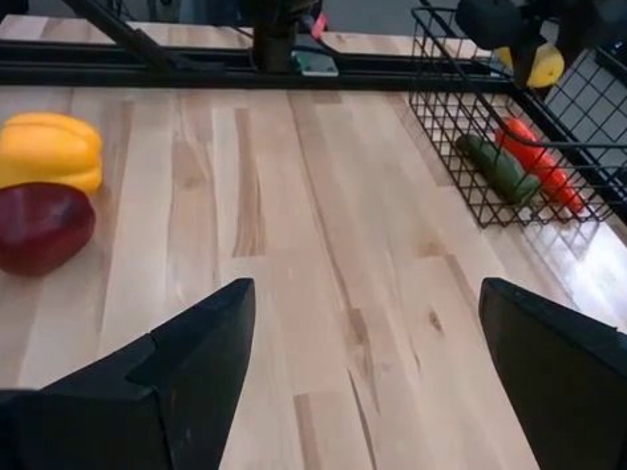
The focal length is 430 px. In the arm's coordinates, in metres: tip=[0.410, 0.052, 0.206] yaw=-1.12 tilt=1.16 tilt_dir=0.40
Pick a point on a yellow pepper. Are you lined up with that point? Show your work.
Yellow pepper: pixel (45, 146)
Where the gripper would land if lowered vertically: below the image
Offset right in the image ≈ -0.232 m
Offset up in the image ≈ 0.228 m
Image right, in the arm's axes = (cos(yaw), sin(yaw)) = (cos(-1.12), sin(-1.12)) = (0.436, -0.900)
Image up, in the arm's axes = (-sin(yaw), cos(yaw)) = (0.900, 0.436)
Move = offset right × image right + offset up × image up = -0.232 × (0.436, -0.900) + 0.228 × (0.900, 0.436) = (0.104, 0.308) m
Goal = tip + move = (0.410, 0.052) + (0.104, 0.308) = (0.514, 0.360) m
Distance to move = √(0.104² + 0.308²) = 0.325 m
Lined up (within 0.02 m)? 0.325 ≥ 0.02, so no
